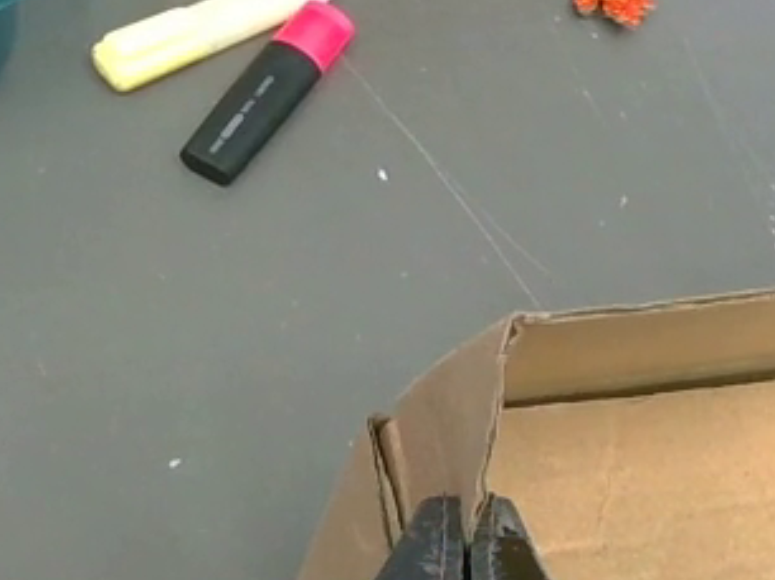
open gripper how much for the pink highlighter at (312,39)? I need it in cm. Roughly 2.7 cm
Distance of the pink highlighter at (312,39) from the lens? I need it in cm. Roughly 43.2 cm
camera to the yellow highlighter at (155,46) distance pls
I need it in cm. Roughly 41.0 cm
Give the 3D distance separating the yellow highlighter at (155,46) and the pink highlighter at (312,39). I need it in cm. Roughly 6.7 cm
